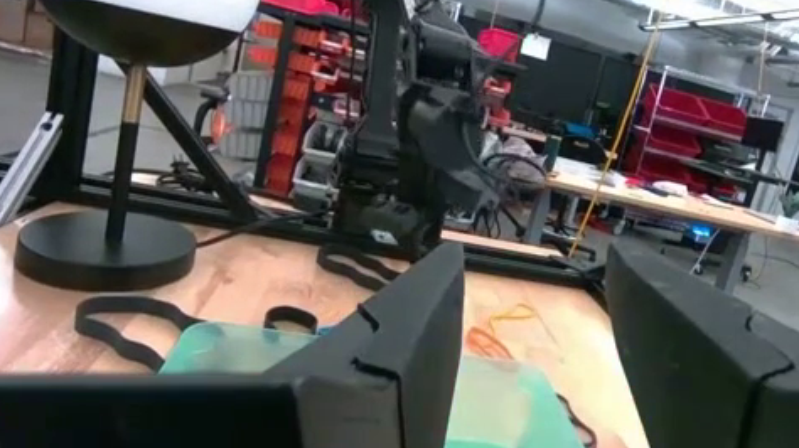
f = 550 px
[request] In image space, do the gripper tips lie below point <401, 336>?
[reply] No
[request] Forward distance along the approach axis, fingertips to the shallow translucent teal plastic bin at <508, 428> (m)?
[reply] 0.231 meters
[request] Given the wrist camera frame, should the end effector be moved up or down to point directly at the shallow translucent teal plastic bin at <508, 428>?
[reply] Down
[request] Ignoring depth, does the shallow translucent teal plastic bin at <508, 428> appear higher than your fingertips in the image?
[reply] No
